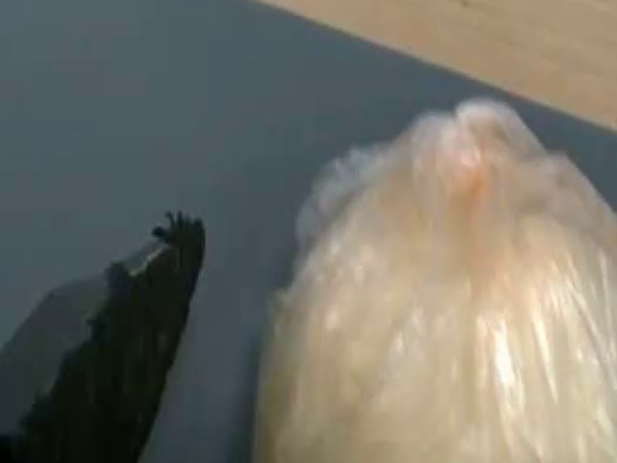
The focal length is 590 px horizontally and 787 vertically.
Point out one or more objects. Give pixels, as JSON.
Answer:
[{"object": "beige wrapped ball", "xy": [478, 371]}]

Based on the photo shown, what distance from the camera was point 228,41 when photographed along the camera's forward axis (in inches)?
8.01

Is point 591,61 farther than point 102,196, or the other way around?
point 591,61

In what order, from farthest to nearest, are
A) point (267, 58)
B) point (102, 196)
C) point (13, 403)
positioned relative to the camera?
1. point (267, 58)
2. point (102, 196)
3. point (13, 403)

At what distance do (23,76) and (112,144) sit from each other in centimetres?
4.1

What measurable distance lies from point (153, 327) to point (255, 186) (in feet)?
0.203

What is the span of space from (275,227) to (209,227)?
0.055 ft

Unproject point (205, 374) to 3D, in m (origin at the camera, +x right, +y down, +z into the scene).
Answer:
(-0.021, 0.023, 0.131)

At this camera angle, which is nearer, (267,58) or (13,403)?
(13,403)

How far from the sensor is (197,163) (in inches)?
6.67

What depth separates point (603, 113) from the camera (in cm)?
18.4

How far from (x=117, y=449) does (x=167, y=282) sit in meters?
0.025

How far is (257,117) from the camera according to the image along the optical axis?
180 millimetres

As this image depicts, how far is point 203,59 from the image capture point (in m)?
0.197

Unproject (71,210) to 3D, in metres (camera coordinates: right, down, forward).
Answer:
(-0.059, -0.004, 0.160)

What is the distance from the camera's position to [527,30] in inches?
8.37

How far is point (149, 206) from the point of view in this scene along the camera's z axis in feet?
0.528

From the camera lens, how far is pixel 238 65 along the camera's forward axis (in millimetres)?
196
